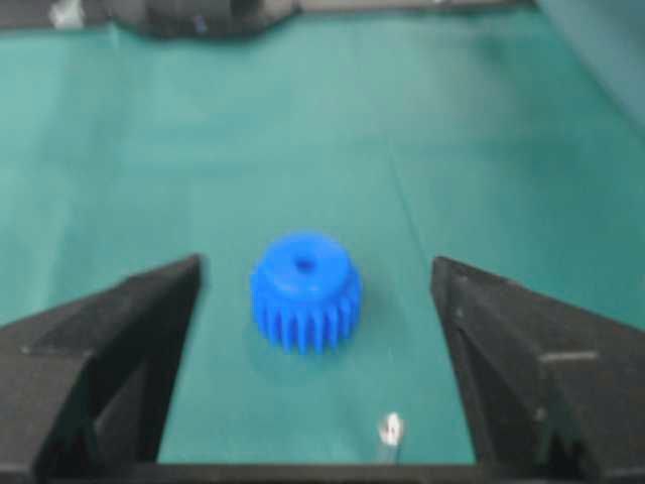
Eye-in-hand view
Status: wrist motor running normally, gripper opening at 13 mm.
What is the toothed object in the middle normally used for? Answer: Passing on turning motion in a machine
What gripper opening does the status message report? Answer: 13 mm
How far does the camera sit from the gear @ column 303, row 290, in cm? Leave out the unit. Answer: 35.6
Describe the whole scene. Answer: A bright blue gear with a hole in its top sits on a green cloth. Two dark gripper fingers come in from the lower left and right, and a small, pale metallic piece lies near the bottom edge. A dark object and a pale edge are partly visible at the top.
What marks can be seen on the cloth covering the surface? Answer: The cloth has faint straight crease lines running across it.
